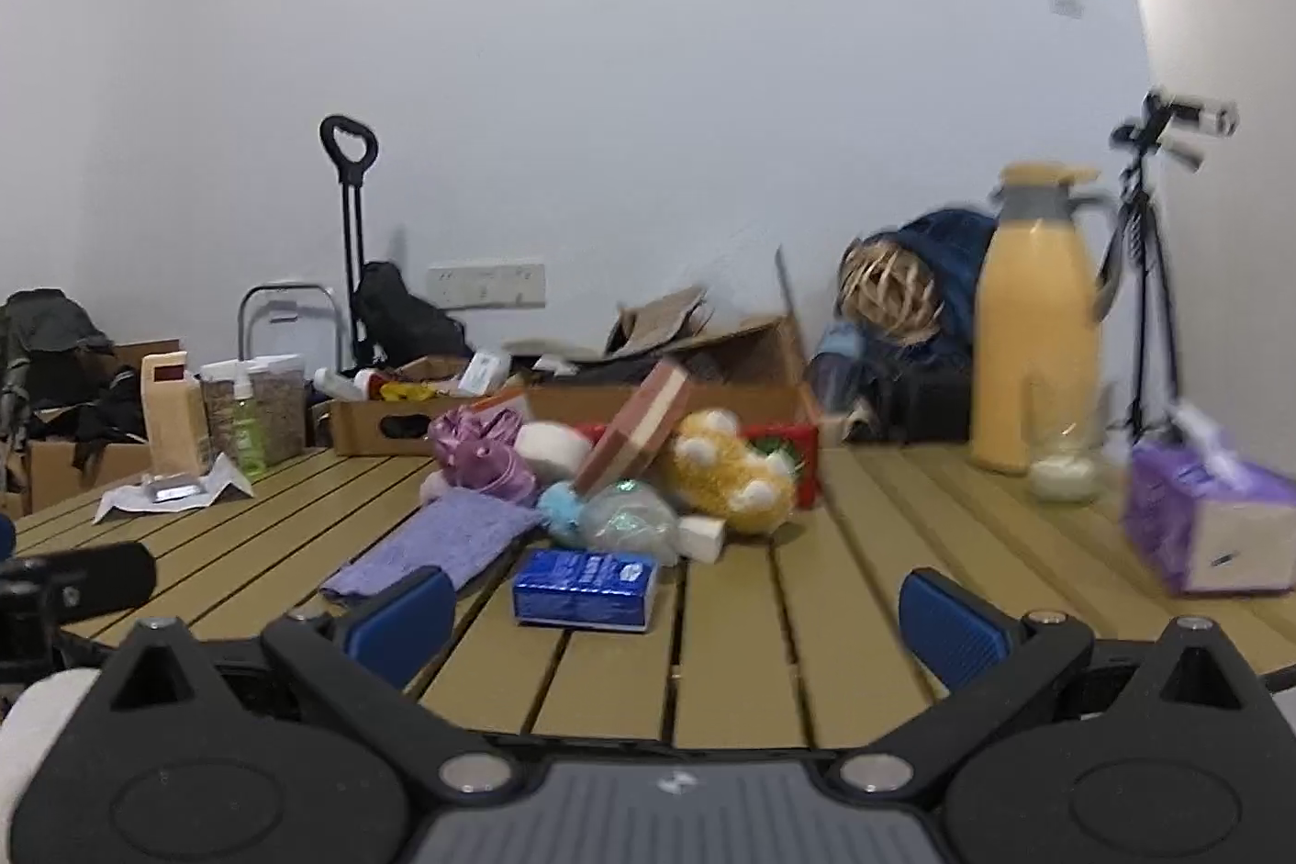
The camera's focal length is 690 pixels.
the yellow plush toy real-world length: 9.7 centimeters
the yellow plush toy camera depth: 45.2 centimeters
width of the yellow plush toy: 5.7 centimeters
